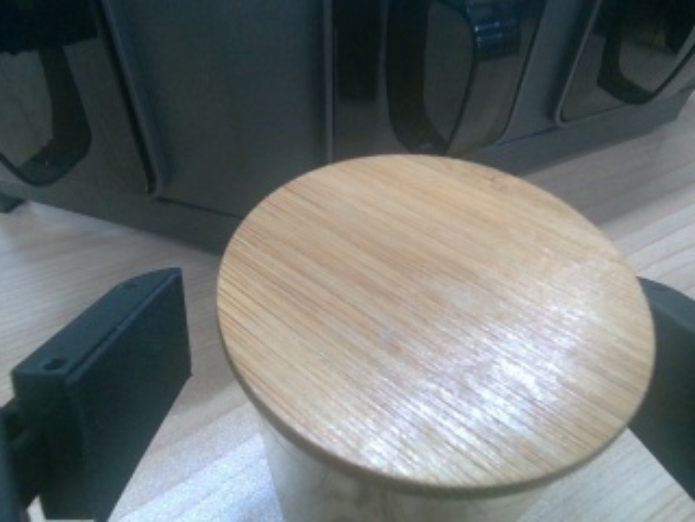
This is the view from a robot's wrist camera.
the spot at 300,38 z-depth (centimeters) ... 12
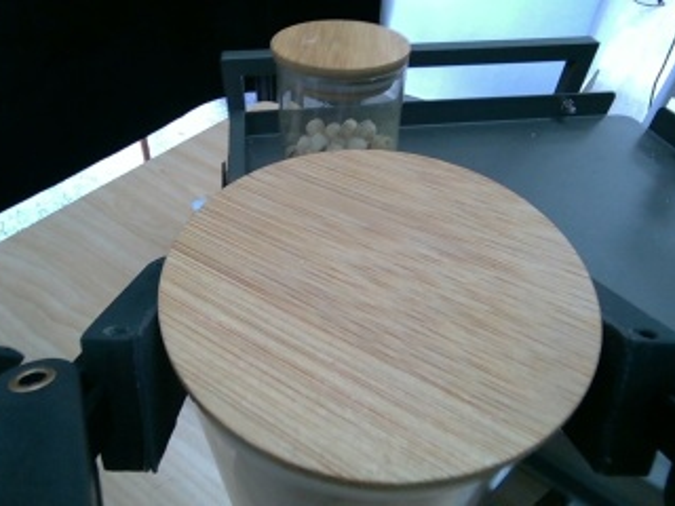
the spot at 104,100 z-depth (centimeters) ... 112
